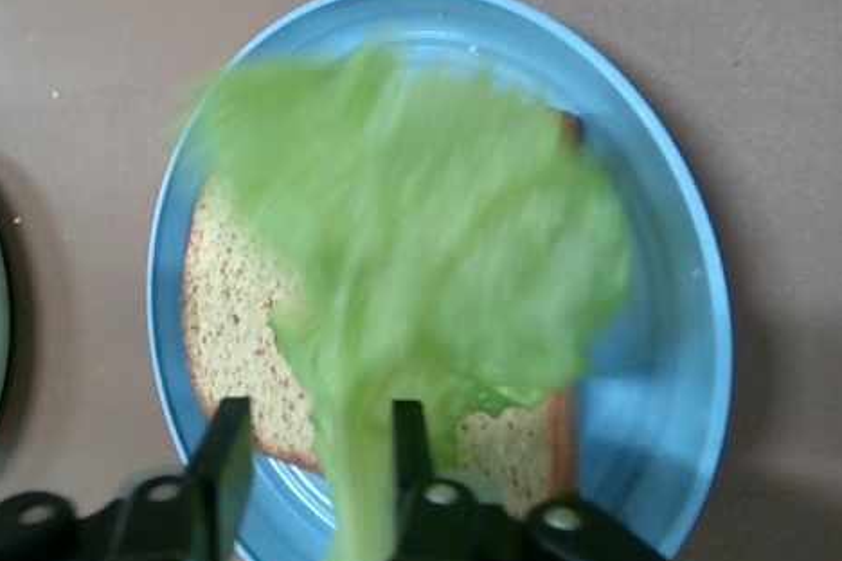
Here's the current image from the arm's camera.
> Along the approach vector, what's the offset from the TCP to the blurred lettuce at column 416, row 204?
1.1 inches
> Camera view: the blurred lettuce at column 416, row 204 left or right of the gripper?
right
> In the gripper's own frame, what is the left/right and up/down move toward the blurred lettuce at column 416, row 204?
0.9 inches to the right / 2.1 inches up
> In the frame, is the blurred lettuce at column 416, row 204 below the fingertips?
no
